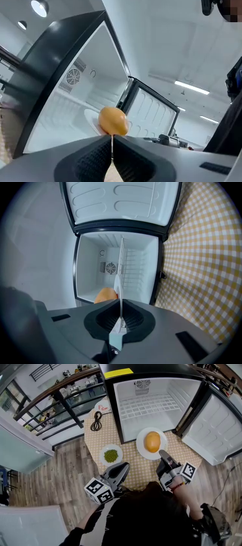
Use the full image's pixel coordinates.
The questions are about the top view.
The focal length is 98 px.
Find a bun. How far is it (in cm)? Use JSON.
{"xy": [114, 121], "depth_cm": 23.7}
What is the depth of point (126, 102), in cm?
53.8
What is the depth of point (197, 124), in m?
4.550
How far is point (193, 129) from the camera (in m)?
4.525
